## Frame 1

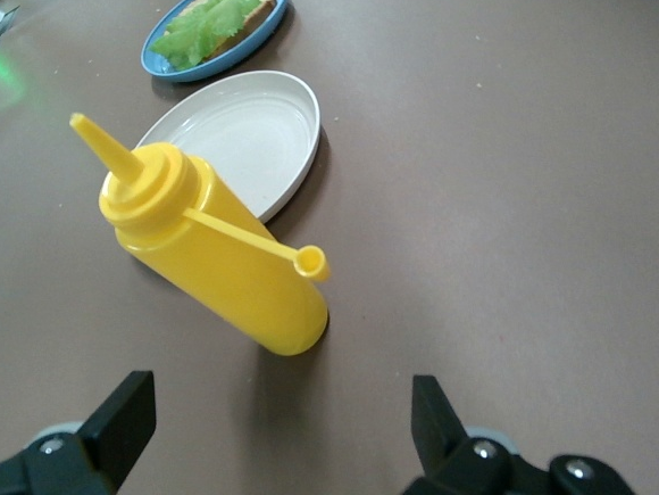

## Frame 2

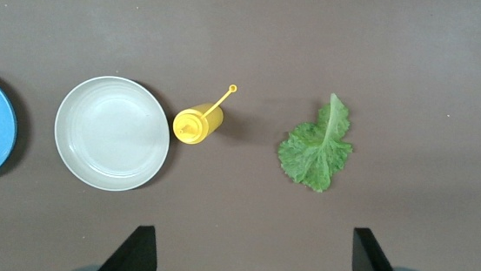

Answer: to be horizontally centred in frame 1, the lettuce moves right.
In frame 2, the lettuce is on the right.
